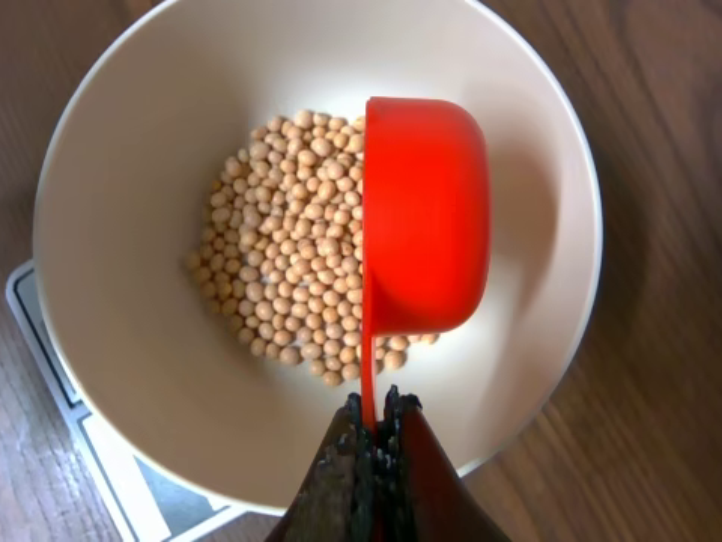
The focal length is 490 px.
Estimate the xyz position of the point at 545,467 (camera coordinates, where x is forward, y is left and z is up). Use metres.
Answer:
(0.232, -0.088, -0.094)

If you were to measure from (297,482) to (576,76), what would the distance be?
23.4 cm

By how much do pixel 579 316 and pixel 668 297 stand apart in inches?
5.30

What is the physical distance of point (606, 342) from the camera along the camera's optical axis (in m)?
0.24

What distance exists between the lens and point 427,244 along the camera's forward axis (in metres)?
0.10

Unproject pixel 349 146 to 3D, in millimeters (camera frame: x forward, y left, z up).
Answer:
(203, 5, 52)

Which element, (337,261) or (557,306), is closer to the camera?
(557,306)

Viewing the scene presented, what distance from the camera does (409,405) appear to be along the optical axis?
0.08 m

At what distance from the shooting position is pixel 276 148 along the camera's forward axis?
0.20 m

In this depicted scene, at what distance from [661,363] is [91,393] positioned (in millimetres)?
243

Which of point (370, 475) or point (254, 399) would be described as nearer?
point (370, 475)

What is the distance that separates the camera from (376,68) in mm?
187

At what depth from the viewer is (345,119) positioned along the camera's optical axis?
0.680 ft

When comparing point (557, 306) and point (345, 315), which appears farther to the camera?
point (345, 315)

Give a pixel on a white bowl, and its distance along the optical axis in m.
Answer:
[83, 197], 0.156 m

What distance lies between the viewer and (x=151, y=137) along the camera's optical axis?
0.17m

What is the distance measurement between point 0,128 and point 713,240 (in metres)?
0.37

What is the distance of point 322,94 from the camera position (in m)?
0.20

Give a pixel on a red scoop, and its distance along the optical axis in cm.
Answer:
(427, 211), 10.4 cm
